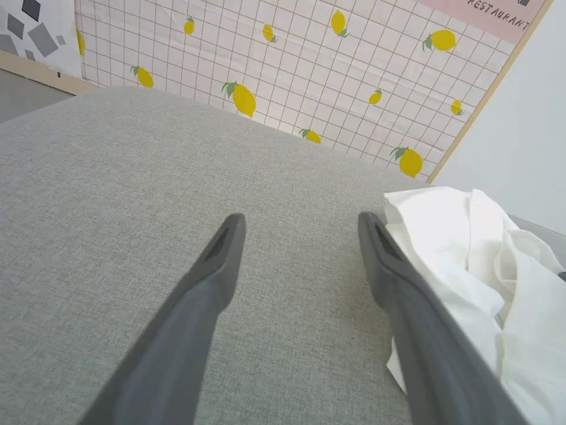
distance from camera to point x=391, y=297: 0.079 metres.
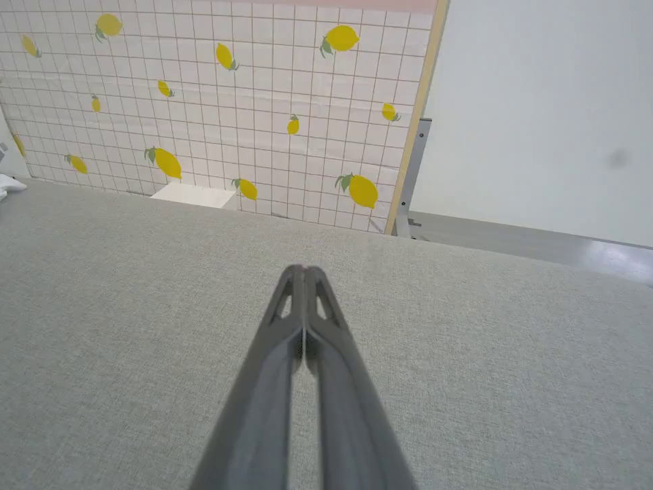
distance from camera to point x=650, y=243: 1.044 metres.
